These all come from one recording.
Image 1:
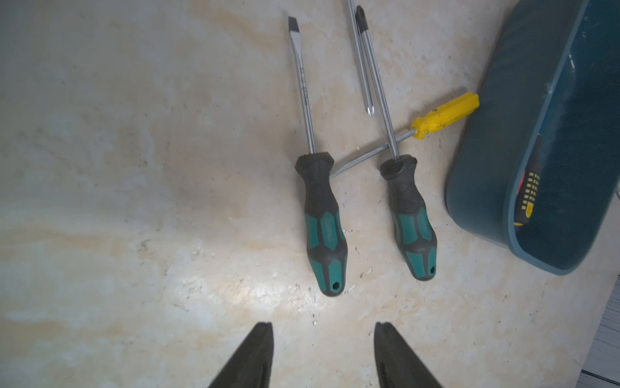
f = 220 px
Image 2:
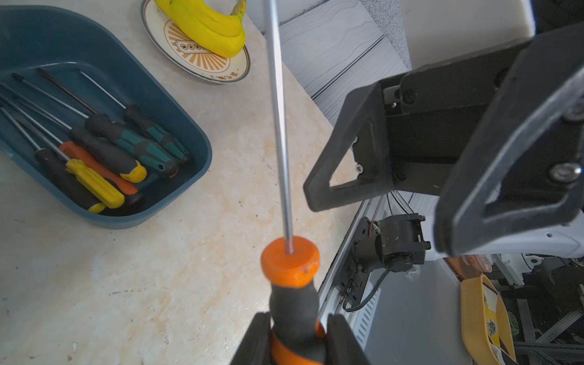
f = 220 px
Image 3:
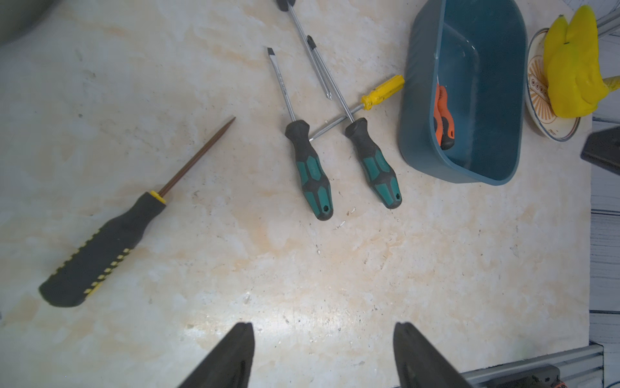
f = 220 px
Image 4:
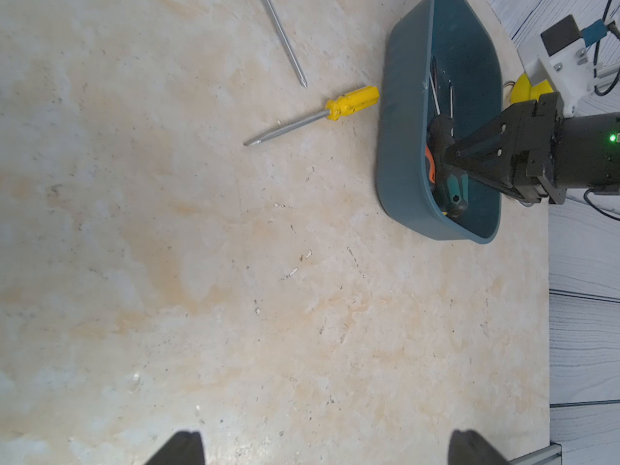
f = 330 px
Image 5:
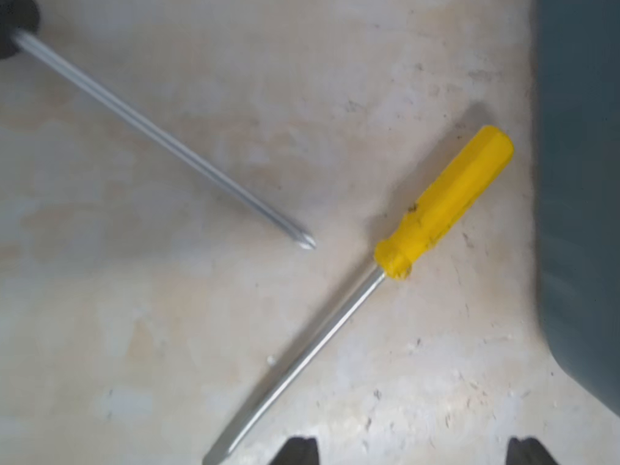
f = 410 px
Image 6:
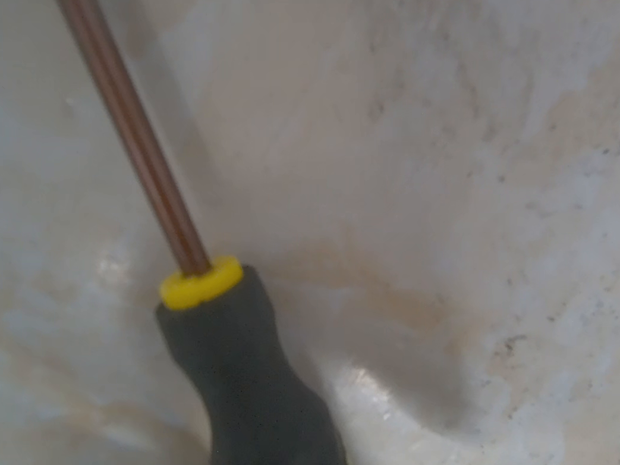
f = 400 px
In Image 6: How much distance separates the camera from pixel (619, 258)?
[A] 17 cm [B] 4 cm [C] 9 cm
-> [C] 9 cm
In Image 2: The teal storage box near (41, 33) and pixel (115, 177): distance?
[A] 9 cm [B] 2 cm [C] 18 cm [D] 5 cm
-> [C] 18 cm
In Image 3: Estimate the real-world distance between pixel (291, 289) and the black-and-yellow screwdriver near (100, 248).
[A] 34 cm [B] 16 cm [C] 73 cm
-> [B] 16 cm
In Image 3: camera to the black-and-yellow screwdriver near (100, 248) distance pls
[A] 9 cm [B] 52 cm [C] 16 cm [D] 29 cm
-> [C] 16 cm
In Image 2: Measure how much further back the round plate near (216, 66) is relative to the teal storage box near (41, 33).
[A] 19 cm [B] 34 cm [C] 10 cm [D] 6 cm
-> [A] 19 cm
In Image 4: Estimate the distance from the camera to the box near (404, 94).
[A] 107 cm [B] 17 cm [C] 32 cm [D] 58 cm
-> [C] 32 cm
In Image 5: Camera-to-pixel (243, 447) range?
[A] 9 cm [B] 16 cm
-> [B] 16 cm
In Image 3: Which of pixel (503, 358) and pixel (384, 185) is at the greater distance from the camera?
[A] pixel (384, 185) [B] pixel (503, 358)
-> [B] pixel (503, 358)
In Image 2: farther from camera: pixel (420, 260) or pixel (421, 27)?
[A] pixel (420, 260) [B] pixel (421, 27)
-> [A] pixel (420, 260)
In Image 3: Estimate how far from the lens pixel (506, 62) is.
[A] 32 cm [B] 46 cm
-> [A] 32 cm
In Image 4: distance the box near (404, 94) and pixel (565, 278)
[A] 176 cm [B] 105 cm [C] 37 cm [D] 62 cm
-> [D] 62 cm
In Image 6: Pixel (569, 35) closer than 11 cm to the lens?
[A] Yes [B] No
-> [A] Yes
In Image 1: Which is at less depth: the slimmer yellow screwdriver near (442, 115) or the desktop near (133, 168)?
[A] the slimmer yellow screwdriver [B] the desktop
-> [B] the desktop
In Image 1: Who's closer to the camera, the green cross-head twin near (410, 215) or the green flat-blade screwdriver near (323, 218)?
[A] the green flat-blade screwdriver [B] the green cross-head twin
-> [A] the green flat-blade screwdriver
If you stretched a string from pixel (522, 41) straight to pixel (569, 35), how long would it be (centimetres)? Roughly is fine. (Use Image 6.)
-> 1 cm.
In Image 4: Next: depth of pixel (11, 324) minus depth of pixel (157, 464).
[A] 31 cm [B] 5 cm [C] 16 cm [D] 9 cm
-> [D] 9 cm
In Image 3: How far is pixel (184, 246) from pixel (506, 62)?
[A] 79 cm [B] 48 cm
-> [B] 48 cm
